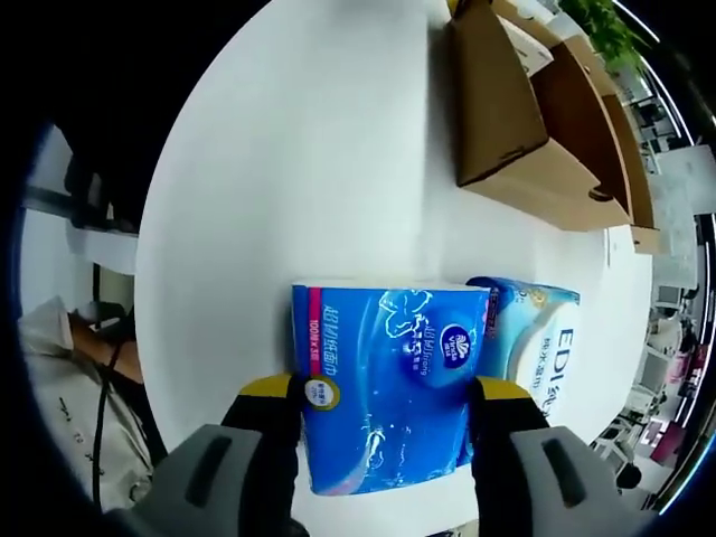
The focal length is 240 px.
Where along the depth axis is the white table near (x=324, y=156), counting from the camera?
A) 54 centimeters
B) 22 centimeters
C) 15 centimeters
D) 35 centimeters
C
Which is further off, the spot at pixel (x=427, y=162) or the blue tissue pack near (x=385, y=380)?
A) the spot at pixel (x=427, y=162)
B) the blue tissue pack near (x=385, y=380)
A
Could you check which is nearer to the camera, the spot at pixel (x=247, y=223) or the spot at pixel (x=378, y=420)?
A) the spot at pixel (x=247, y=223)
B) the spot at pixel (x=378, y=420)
B
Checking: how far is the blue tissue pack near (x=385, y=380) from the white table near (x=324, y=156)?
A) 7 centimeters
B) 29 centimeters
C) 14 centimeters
C
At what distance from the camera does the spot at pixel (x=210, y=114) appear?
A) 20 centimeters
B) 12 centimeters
B
